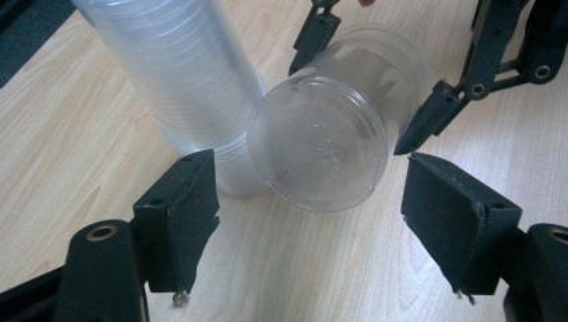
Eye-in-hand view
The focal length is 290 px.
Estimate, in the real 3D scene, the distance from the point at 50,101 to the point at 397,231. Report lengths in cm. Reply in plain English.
It comes to 37.8 cm.
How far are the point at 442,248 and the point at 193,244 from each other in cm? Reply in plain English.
approx 7.0 cm
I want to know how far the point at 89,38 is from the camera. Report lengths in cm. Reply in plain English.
It's about 35.4 cm away.
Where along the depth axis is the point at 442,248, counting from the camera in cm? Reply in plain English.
8.1 cm from the camera.
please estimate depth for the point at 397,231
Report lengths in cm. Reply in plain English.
22.1 cm.
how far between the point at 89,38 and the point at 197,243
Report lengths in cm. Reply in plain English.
The distance is about 38.7 cm.
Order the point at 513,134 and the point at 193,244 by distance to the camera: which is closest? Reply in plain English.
The point at 193,244, it seems.
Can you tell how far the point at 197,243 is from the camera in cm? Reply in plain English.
Depth: 8.3 cm.
